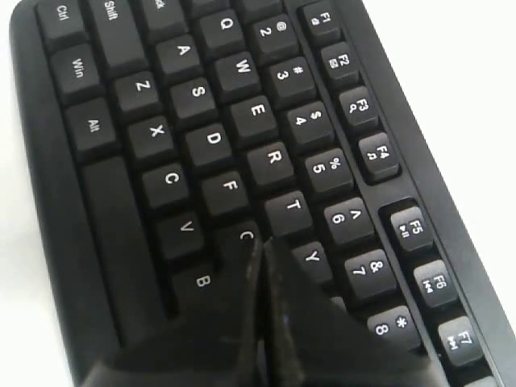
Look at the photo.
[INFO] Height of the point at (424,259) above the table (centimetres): 2.0
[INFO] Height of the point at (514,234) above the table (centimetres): 0.0
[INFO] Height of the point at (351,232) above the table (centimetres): 2.1
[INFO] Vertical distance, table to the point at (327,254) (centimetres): 1.8
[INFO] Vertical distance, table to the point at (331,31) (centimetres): 2.0
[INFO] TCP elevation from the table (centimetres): 3.3
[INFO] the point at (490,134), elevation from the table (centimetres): 0.0
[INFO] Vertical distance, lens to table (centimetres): 15.8
